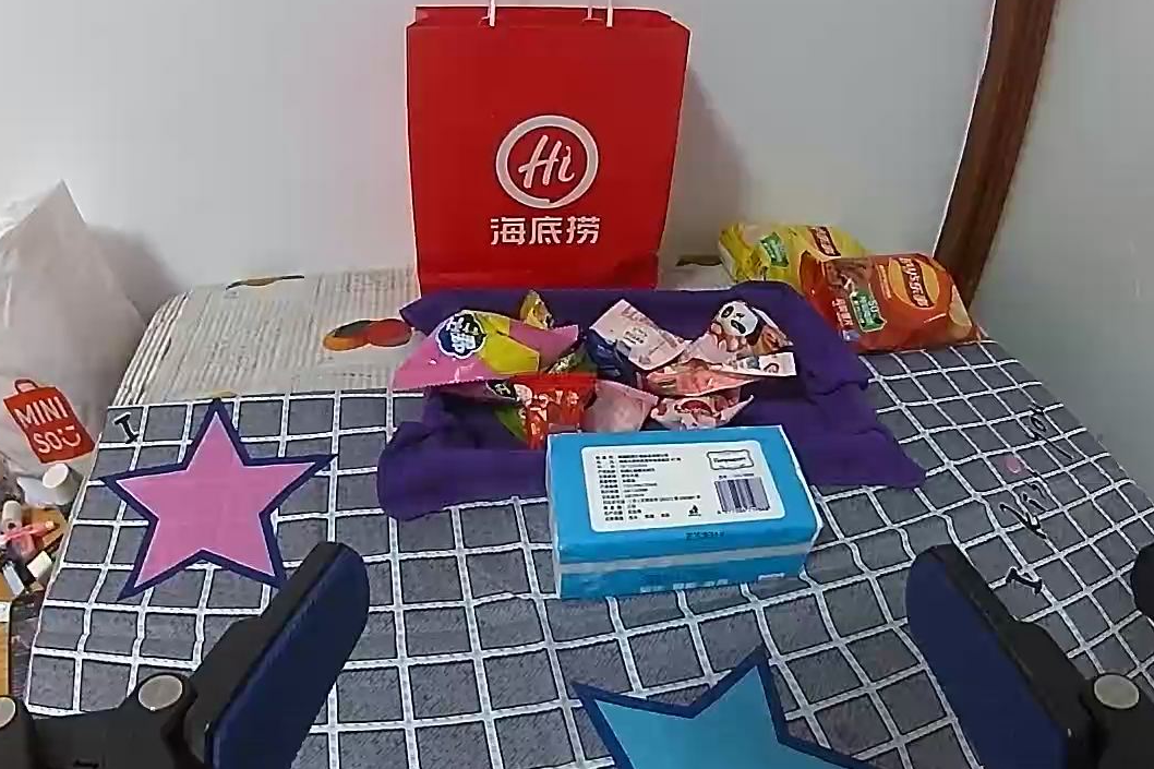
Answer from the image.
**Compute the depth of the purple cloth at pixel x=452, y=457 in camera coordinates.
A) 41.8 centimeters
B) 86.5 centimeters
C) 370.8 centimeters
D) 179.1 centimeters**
A)

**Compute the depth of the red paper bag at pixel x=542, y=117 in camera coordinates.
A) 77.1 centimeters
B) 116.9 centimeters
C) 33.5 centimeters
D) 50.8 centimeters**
D)

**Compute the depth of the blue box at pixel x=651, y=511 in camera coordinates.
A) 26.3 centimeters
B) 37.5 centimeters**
B)

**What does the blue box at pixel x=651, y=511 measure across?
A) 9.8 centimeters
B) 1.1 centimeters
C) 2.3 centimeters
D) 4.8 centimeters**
A)

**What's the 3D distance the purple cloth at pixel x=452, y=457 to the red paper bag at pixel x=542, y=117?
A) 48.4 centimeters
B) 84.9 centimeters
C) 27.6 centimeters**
C)

